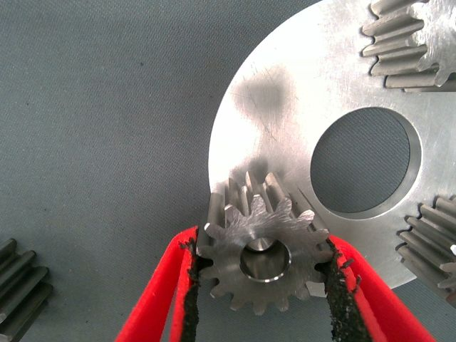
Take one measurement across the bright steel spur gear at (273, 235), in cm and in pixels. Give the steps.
Actual span ≈ 3.6 cm
Opposite edges: (213, 278), (310, 210)
Span in the image = √((310 − 213)² + (278 − 210)²) = 118 px
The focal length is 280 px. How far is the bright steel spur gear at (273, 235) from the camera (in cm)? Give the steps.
Depth = focal length × actual span / span in the image = 280 × 3.6 / 118 = 8.5 cm
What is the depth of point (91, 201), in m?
0.127
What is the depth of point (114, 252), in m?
0.135
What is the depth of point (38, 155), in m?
0.120
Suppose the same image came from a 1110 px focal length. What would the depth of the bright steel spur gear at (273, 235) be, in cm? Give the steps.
Depth = focal length × actual span / span in the image = 1110 × 3.6 / 118 = 33.9 cm
